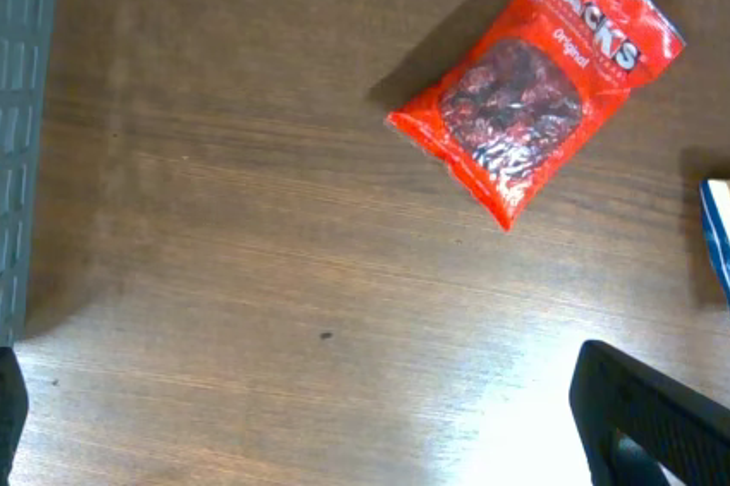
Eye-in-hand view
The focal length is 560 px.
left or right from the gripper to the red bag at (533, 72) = right
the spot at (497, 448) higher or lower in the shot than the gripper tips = lower
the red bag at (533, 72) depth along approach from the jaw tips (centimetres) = 27.2
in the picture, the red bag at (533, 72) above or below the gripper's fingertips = above
